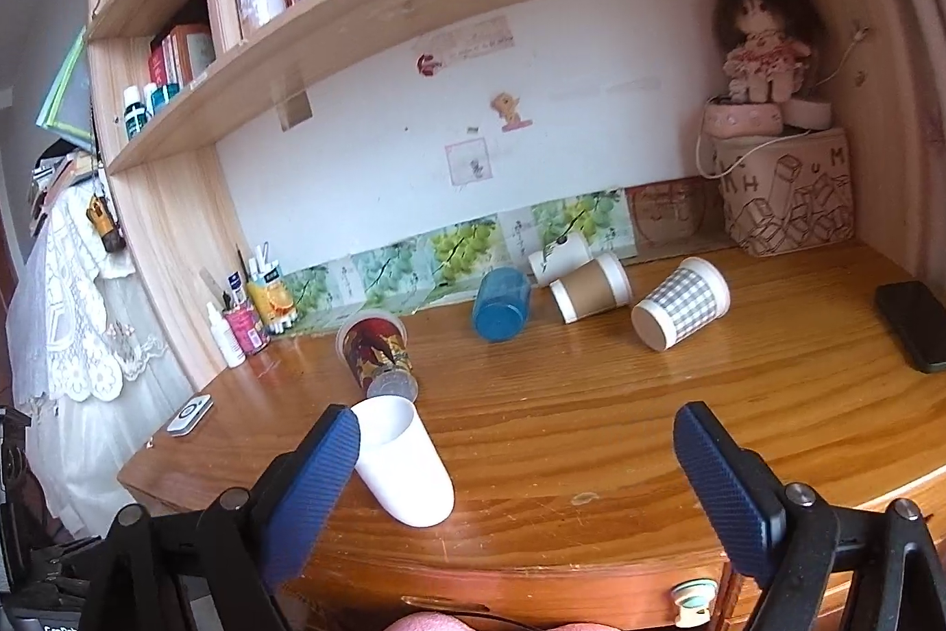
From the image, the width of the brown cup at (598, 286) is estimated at 6 cm.
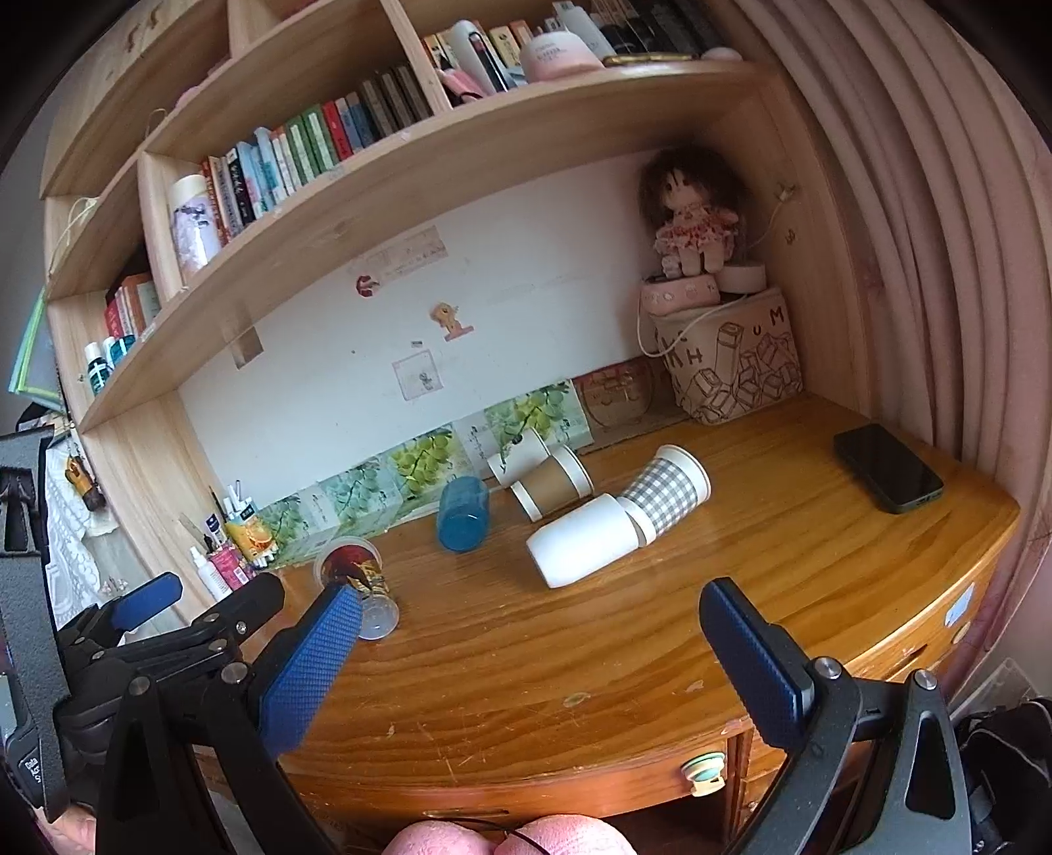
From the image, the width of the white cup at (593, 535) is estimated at 6 cm.
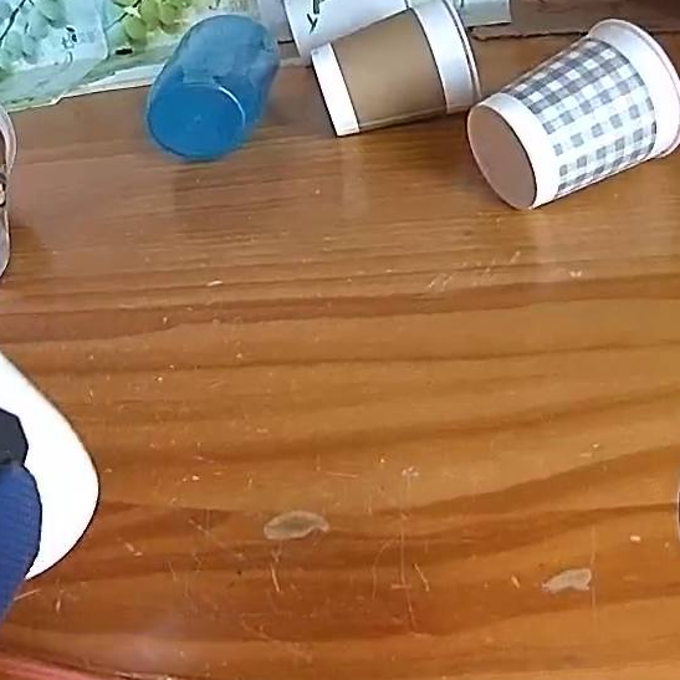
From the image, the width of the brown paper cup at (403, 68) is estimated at 6 cm.
